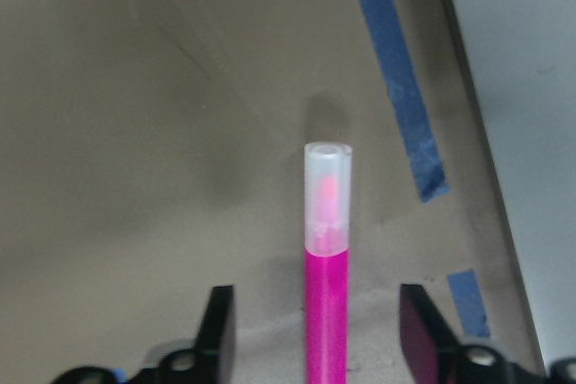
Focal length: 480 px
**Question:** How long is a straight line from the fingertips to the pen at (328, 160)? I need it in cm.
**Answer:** 5.0

